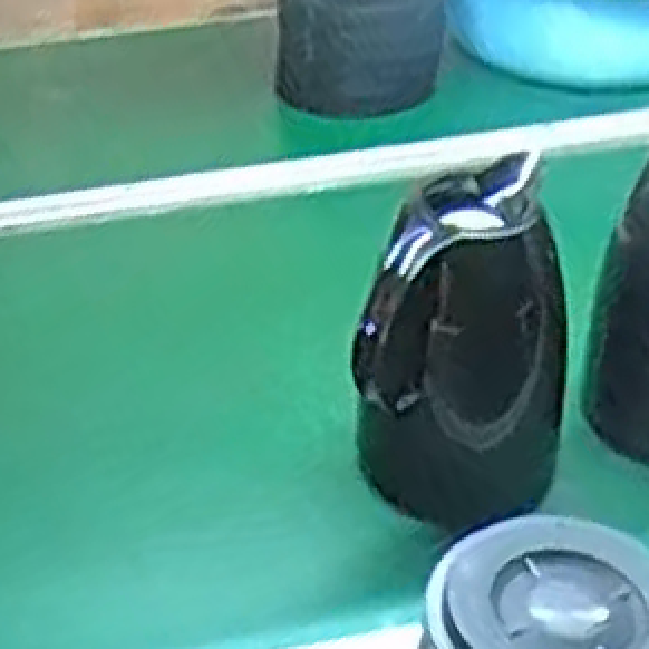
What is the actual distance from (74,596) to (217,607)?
10.0cm

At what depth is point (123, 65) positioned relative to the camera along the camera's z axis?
136.5 centimetres

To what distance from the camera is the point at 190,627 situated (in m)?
0.827

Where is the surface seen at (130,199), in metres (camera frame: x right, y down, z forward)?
(-0.167, -0.107, 1.193)

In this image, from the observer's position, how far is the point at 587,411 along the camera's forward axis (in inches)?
38.88

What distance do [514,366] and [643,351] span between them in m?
0.116

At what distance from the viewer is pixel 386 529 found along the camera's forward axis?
2.885 feet

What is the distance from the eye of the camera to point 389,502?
2.948 feet

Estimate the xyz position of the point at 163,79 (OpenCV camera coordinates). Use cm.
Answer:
(-16.1, -24.6, 139.1)

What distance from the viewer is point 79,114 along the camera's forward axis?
1375 millimetres

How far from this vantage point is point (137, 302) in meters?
1.084

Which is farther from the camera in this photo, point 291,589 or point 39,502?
point 39,502

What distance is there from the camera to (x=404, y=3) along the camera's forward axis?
132.9cm

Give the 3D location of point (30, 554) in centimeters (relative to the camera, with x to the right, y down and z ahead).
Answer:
(-19.3, 15.1, 91.0)

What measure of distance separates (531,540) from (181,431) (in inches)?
14.14

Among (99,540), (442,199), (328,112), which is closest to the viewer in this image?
(442,199)

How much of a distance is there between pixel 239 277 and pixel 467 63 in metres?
0.418

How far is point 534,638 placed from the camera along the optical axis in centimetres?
63.9

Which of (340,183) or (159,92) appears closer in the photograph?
(340,183)

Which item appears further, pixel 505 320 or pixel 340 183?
pixel 340 183

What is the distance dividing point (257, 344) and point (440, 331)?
21.8cm

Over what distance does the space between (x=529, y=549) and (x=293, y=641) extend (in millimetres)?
191

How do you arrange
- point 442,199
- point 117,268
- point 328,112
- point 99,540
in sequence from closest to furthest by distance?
point 442,199, point 99,540, point 117,268, point 328,112
